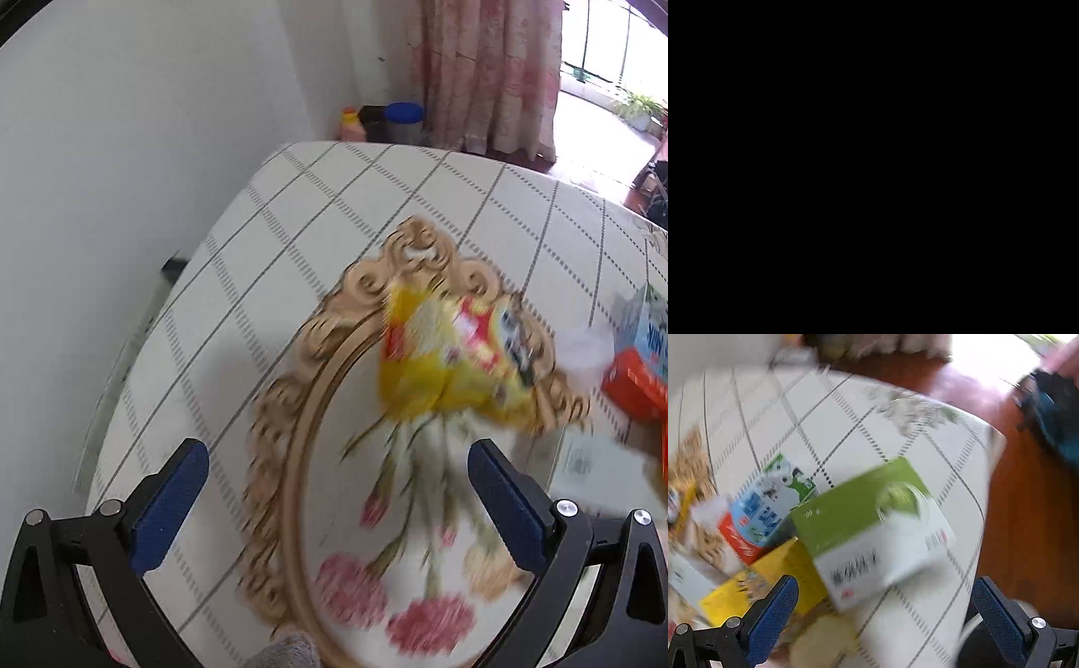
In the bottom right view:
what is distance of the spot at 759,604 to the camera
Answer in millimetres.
~74 mm
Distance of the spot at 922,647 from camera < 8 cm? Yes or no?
no
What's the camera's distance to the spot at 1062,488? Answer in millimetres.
~705 mm
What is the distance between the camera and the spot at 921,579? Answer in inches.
~6.5 in
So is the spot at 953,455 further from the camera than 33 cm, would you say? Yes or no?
no
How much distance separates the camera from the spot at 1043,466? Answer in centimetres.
~72.6 cm
